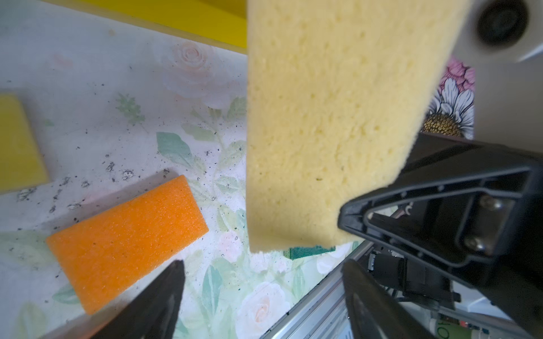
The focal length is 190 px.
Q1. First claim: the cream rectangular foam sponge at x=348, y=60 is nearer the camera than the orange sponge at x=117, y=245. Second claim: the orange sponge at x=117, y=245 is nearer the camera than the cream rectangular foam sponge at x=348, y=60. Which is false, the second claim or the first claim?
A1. the second claim

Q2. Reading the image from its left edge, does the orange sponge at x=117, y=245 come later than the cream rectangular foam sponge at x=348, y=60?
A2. no

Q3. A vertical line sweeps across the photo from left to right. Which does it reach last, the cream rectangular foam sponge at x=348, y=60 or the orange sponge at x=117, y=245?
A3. the cream rectangular foam sponge

